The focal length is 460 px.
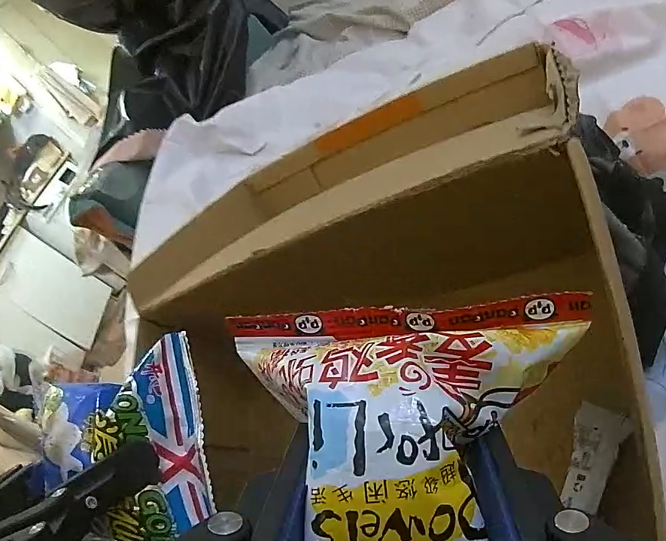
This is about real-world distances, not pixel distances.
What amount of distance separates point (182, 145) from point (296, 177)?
12.41 inches

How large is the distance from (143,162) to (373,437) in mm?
632

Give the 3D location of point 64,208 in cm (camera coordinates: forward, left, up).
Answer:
(258.2, 171.9, 43.0)

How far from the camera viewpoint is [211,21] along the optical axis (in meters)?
0.712

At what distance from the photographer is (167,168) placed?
0.620 meters

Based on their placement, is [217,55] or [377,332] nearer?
[377,332]

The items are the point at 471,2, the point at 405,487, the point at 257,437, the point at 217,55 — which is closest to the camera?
the point at 405,487

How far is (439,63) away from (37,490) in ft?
2.046

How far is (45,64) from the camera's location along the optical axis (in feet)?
8.544

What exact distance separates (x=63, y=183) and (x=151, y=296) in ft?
9.528

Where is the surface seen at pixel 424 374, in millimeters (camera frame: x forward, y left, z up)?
(100, -20, -23)

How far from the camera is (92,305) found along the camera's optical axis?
257.0cm

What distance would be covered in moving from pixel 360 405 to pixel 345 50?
85.1 cm

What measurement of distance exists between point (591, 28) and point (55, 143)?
10.584 ft

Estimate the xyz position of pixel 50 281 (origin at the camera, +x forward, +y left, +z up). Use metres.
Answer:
(2.371, 1.680, -0.018)

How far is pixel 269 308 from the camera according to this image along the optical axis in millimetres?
287

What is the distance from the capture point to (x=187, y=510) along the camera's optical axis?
167 mm

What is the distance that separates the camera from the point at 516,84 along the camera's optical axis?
300 mm

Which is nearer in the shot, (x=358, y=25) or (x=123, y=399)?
(x=123, y=399)

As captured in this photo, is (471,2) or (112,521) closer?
(112,521)

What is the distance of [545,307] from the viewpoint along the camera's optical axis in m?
0.105

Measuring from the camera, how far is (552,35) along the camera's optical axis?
0.393m

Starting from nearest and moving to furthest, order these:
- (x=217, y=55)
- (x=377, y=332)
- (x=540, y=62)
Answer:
1. (x=377, y=332)
2. (x=540, y=62)
3. (x=217, y=55)
